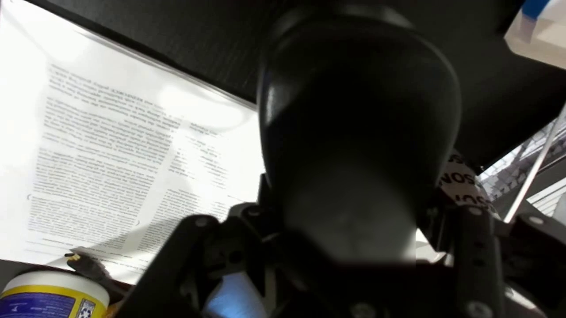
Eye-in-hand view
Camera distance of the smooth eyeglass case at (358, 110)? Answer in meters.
About 0.115 m.
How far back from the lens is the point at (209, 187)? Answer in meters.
About 0.286 m.
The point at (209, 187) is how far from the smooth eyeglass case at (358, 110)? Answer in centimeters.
About 19.8 cm.
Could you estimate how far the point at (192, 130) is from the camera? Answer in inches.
About 9.6 in.
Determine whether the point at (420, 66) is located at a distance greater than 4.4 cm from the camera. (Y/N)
Y.
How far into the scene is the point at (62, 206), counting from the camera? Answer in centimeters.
About 29.0 cm.
